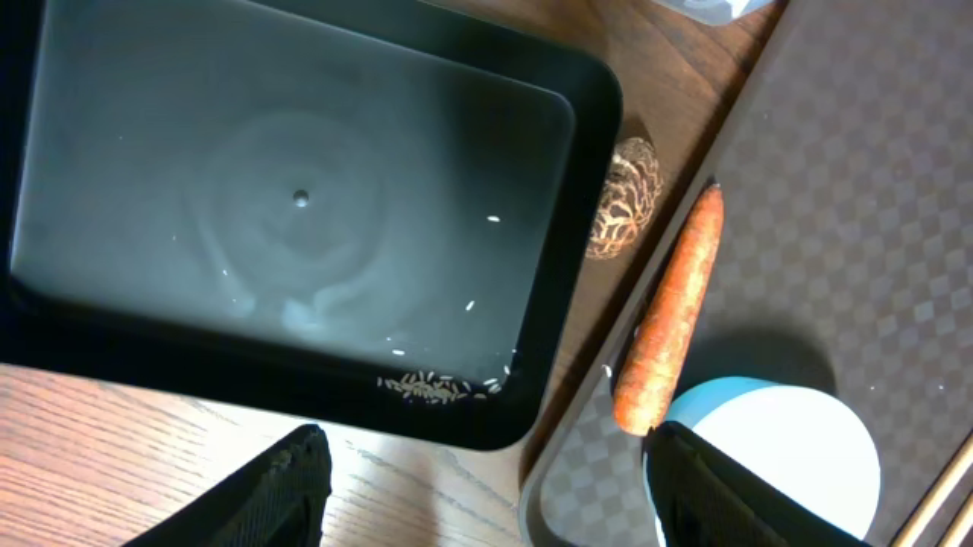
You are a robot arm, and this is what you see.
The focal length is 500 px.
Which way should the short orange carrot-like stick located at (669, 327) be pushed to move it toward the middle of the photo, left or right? left
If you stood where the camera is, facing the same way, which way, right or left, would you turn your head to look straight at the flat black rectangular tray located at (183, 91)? left
